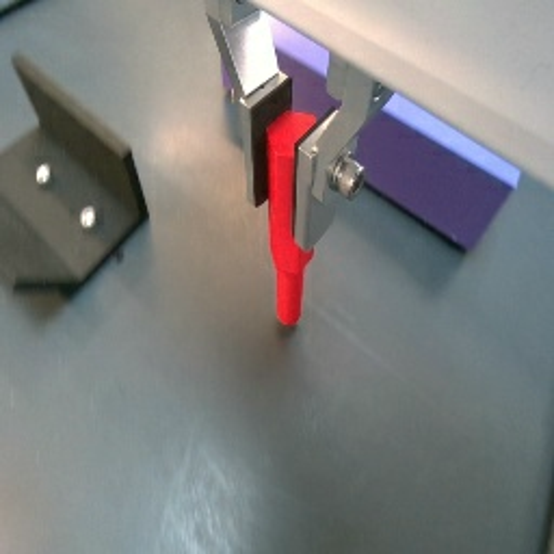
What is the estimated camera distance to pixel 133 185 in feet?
0.715

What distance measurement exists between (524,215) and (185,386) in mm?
270

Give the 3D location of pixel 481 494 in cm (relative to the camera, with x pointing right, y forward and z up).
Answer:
(11.2, 17.7, -8.7)

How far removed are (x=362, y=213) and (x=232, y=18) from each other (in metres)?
0.161

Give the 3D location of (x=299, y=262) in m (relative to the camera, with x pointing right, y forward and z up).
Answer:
(0.015, 0.176, 0.005)

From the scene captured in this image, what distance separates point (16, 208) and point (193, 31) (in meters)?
0.216

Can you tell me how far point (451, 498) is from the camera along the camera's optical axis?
0.176 meters

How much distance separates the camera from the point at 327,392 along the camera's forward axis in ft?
0.645

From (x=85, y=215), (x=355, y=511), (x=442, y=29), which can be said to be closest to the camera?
(x=442, y=29)

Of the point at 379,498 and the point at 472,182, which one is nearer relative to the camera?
the point at 379,498

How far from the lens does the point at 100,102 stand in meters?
0.295

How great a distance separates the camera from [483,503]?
0.576ft

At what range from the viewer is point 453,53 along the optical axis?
60mm

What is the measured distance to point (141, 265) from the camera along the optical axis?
0.745 feet

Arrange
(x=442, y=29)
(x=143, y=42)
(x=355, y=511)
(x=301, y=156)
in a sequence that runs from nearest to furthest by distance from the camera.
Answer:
(x=442, y=29), (x=301, y=156), (x=355, y=511), (x=143, y=42)

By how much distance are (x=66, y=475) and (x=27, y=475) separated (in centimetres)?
1.9

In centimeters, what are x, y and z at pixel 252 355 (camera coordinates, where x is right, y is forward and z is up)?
(-1.1, 20.4, -3.6)

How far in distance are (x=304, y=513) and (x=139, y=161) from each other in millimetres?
222

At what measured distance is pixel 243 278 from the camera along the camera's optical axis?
0.227 meters

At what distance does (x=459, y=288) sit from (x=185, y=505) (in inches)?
7.89

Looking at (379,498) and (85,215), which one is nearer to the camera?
(379,498)

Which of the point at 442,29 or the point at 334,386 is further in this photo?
the point at 334,386

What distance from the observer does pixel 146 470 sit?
17.5 cm
